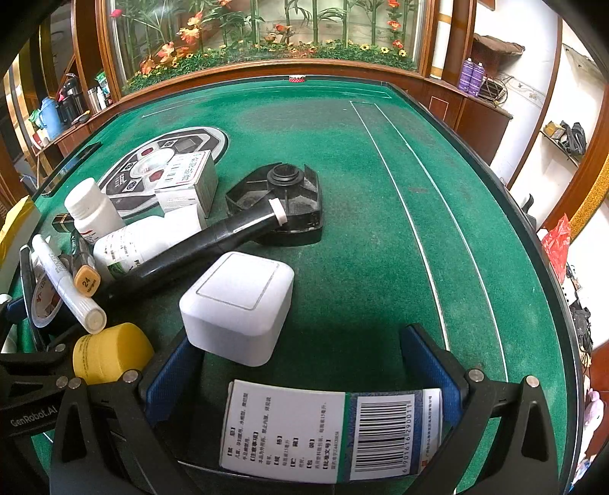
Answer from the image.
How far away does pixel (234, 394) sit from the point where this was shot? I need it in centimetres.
7 centimetres or so.

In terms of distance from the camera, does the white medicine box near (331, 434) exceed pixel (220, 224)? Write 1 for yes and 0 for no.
0

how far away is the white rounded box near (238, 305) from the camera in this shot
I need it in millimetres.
It's roughly 85 millimetres from the lens.

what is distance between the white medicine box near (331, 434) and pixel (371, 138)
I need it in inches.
Estimated: 11 inches.

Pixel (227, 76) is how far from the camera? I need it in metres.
Roughly 0.88 metres.

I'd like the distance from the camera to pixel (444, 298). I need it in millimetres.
The depth is 125 millimetres.

